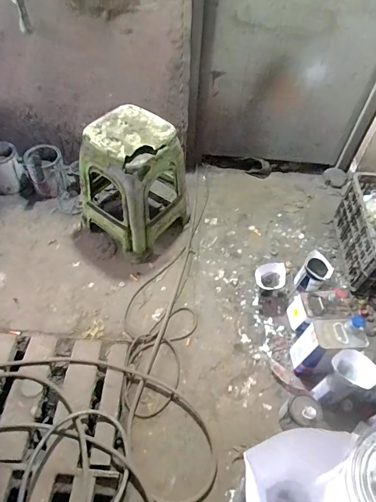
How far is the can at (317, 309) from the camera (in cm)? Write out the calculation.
Endpoints: (287, 318), (349, 294)
True size: about 25.3 cm
Size in the image = sqrt((349 - 287)^2 + (318 - 294)^2) = 66 px
Focal length: about 350 px
Depth = focal length * true size / size in the image = 350 * 25.3 / 66 = 134.2 cm
